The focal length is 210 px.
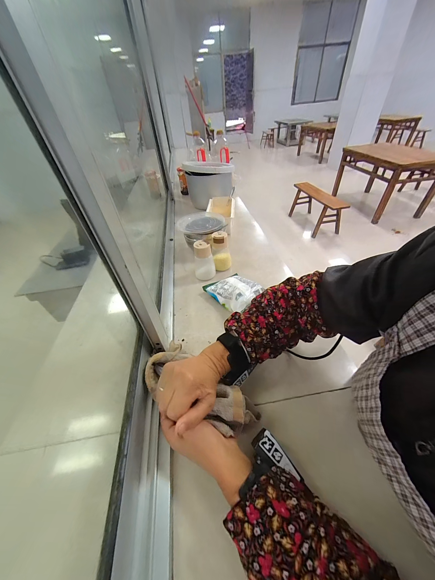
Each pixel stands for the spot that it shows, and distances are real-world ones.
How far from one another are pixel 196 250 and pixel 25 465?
0.511 m

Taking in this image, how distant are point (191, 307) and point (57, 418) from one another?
1.108 ft

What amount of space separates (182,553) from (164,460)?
93mm

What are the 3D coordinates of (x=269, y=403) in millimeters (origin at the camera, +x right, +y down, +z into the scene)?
(90, 198, 363)

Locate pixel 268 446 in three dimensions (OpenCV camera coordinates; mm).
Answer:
(68, 208, 276)

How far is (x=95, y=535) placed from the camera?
0.895 ft

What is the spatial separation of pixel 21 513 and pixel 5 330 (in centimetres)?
141.8

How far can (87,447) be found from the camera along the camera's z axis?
33.4 centimetres

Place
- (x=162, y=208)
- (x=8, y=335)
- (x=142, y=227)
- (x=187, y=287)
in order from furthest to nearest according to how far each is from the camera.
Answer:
(x=8, y=335), (x=162, y=208), (x=142, y=227), (x=187, y=287)

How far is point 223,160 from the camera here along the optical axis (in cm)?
116.8

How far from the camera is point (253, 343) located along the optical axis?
0.330 meters

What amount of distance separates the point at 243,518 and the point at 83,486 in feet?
0.804

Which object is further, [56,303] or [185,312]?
[56,303]

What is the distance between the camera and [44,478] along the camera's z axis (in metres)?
0.308

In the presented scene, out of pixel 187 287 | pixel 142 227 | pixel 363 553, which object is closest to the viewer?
pixel 363 553

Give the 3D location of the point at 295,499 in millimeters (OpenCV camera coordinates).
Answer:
(84, 226, 223)

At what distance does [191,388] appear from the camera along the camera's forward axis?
0.880 ft

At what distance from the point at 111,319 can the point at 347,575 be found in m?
0.540

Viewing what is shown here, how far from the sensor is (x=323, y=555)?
191 mm

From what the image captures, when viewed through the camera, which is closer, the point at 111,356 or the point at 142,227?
the point at 111,356

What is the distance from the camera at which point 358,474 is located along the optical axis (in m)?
0.295

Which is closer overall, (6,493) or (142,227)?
(6,493)

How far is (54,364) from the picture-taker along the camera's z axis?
18.03 inches
